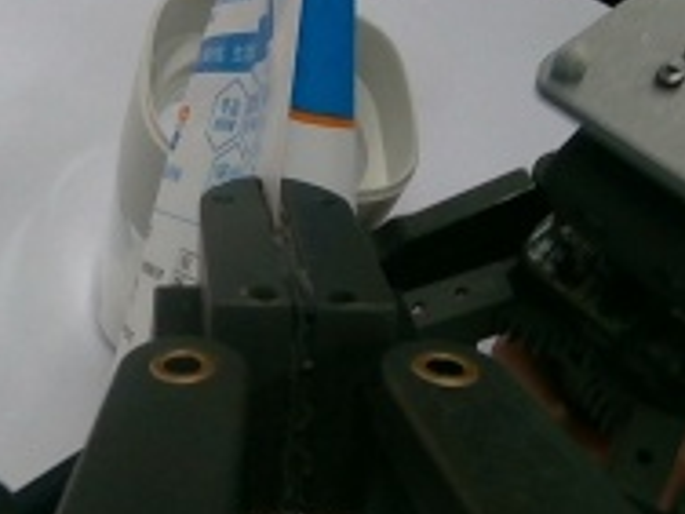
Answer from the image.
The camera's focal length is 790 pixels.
> Say the depth of the surface at (x=639, y=5). Report lengths in inches. Tell me briefly.
From the lens, the surface at (x=639, y=5) is about 5.7 in away.
> Say the depth of the surface at (x=85, y=311). Report lengths in inches. Tell me briefly.
From the lens, the surface at (x=85, y=311) is about 10.4 in away.
> Say the depth of the surface at (x=129, y=399). Report lengths in inches. Tell me briefly.
From the lens, the surface at (x=129, y=399) is about 2.8 in away.
> Say the depth of the surface at (x=664, y=479). Report lengths in inches. Tell me briefly.
From the lens, the surface at (x=664, y=479) is about 6.6 in away.
> Say the depth of the surface at (x=643, y=333). Report lengths in inches. Tell me briefly.
From the lens, the surface at (x=643, y=333) is about 6.8 in away.
> Say the depth of the surface at (x=617, y=96). Report lengths in inches. Tell me briefly.
From the lens, the surface at (x=617, y=96) is about 5.5 in away.
> Distance of the surface at (x=544, y=366) from the lens in inches? Tell me briefly.
From the viewpoint of this photo, the surface at (x=544, y=366) is 7.6 in away.
> Any idea how far the surface at (x=129, y=399) is from the surface at (x=617, y=96) in inches? Tell me briefly.
A string stretched from the surface at (x=129, y=399) to the surface at (x=617, y=96) would measure 4.0 in.
